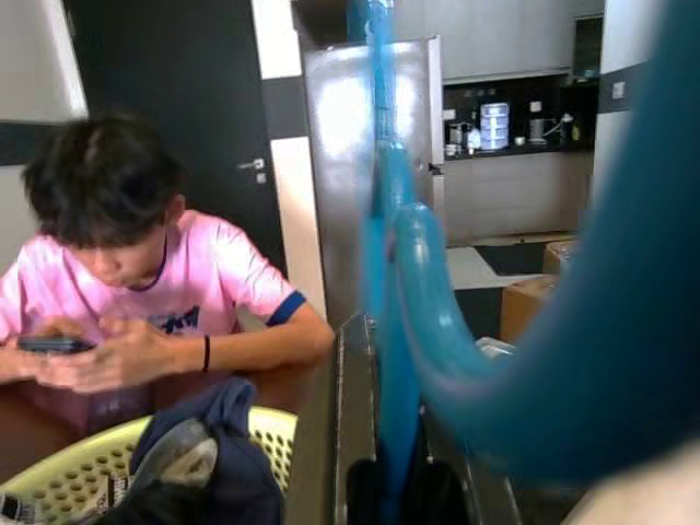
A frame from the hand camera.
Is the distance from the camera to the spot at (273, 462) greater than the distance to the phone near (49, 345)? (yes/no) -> no
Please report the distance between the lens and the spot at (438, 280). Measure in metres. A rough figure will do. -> about 0.07 metres
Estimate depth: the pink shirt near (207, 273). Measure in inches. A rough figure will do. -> about 29 inches
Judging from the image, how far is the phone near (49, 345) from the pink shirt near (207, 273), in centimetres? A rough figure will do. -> about 26 centimetres
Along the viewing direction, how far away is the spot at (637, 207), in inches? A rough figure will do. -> about 2 inches
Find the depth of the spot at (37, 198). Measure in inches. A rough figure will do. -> about 21 inches
